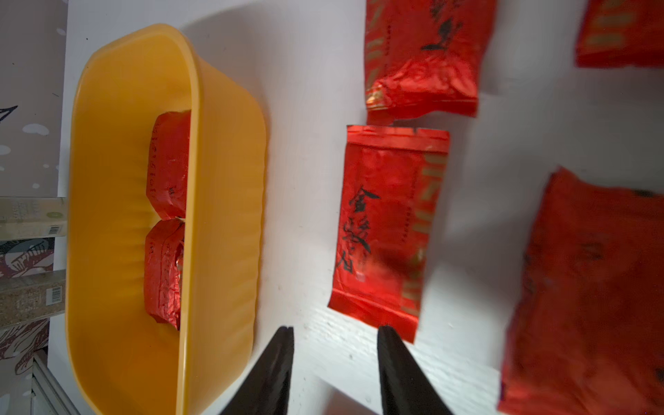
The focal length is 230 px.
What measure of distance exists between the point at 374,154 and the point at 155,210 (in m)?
0.21

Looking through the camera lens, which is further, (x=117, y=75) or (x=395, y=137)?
(x=117, y=75)

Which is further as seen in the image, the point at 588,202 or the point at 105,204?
the point at 105,204

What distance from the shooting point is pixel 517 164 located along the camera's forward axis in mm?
112

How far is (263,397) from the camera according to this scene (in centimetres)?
6.1

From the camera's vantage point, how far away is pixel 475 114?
10.4 centimetres

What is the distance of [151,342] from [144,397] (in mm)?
51

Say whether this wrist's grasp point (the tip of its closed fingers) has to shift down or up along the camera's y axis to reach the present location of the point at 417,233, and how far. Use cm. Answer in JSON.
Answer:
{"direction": "up", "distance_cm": 3.7}

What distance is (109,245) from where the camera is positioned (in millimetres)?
210

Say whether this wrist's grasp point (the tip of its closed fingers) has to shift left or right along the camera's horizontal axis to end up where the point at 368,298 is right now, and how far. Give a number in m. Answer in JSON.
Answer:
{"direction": "right", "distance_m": 0.021}

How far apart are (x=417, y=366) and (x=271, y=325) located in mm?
137

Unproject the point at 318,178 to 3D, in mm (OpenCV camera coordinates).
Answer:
(-10, -17, 161)

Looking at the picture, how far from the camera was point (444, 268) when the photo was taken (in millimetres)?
126

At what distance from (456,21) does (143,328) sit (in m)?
0.32

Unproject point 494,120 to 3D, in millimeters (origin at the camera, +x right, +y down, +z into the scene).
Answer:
(81, -39, 116)

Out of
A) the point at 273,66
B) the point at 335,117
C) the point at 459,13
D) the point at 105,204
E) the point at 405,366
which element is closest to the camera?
the point at 405,366

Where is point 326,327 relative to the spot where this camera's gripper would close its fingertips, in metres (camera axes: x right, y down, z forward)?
(-0.005, 0.027, 0.064)

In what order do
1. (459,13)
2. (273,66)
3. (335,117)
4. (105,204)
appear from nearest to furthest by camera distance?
(459,13) < (335,117) < (273,66) < (105,204)

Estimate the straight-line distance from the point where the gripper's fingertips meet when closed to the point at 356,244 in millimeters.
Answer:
50

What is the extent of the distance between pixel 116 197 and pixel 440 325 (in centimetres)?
27.6

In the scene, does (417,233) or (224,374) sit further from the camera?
(224,374)

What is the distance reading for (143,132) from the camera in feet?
0.72

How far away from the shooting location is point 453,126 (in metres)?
0.12

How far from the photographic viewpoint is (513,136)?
113 millimetres

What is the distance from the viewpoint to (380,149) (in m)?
0.13

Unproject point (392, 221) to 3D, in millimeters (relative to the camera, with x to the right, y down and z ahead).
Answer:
(32, 8, 124)

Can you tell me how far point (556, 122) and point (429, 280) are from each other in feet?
0.30
